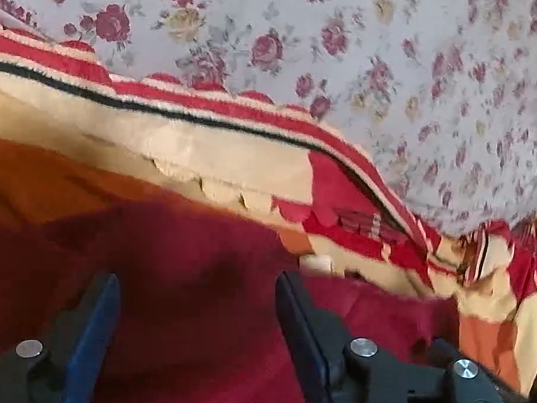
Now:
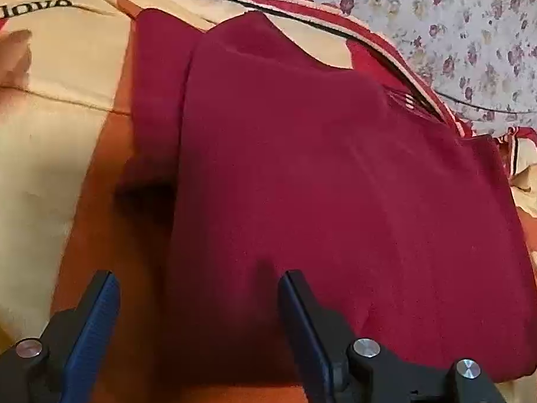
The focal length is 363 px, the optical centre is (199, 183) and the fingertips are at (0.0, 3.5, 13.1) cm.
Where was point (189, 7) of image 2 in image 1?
[80, 122]
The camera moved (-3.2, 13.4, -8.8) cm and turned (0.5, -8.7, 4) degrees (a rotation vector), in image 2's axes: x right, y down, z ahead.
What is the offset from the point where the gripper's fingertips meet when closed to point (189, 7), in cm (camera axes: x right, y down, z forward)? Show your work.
In image 1: (80, 122)
Lens distortion: too large to triangulate
Estimated depth: about 30.9 cm
Right of the camera: about -0.9 cm
Down from the camera: about -16.3 cm
Offset = (right, down, depth) - fingertips = (-0.9, -16.3, 30.9) - (0.0, 3.5, 13.1) = (-0.9, -19.8, 17.8) cm
Between the fingers? no
